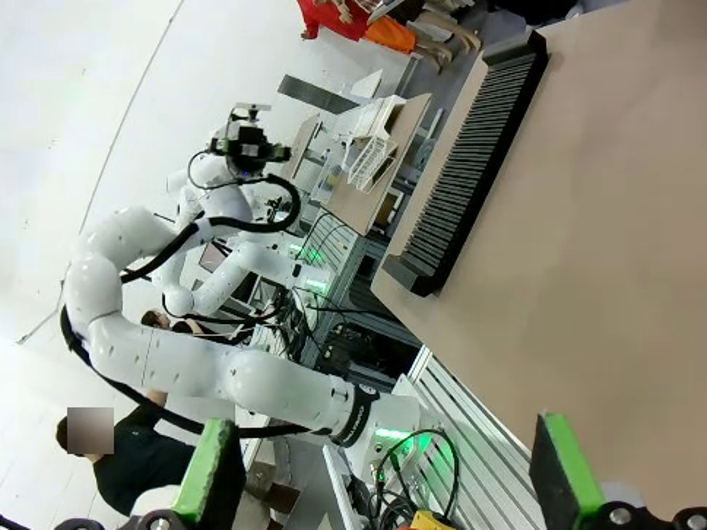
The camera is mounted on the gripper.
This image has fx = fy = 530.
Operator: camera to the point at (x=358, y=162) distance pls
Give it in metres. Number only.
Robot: 2.323
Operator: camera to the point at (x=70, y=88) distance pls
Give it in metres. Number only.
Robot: 4.374
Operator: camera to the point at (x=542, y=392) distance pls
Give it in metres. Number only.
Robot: 0.521
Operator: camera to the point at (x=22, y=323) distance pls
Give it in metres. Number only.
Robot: 4.377
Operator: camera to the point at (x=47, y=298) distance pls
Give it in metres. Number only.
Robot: 4.895
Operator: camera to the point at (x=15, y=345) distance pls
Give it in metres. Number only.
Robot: 3.961
